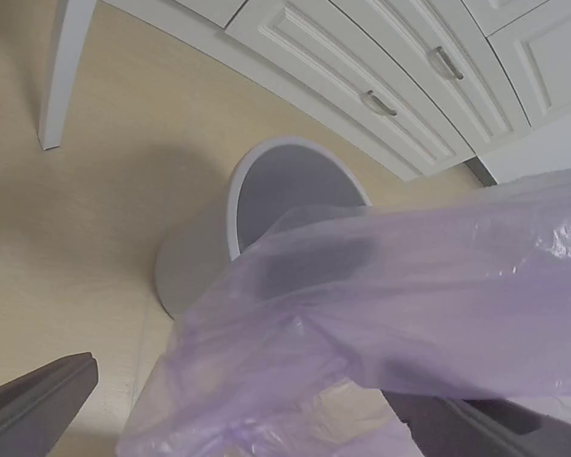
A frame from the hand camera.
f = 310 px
> What's the front-to-back distance from point 216,218 to point 498,172, relative to the camera? [cm]
From the camera, point 498,172 is more distant than point 216,218 by 163.3 cm.
> Could you estimate how far point 193,150 is from the camera? [cm]
Seen from the camera, point 193,150 lies at a depth of 52.1 cm.
> Depth of point 202,157 from the viewer? [cm]
The camera sees point 202,157 at a depth of 53.0 cm.
